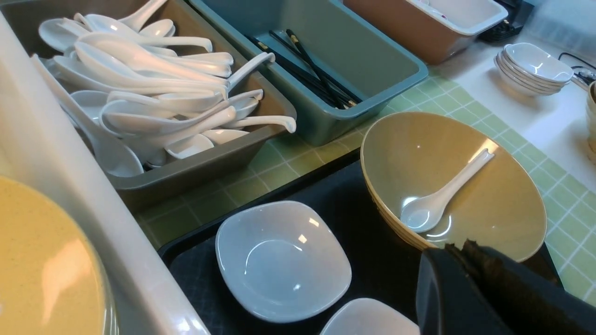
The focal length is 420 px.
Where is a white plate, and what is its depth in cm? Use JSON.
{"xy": [282, 259], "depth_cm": 44.1}
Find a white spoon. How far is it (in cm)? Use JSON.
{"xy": [423, 211], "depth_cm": 51.6}
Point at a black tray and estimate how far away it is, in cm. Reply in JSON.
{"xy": [383, 258], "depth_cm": 47.7}
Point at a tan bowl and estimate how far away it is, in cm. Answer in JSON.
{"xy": [421, 145], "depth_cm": 53.9}
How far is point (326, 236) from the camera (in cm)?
45.3
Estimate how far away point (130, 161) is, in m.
0.416
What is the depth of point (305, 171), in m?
0.547
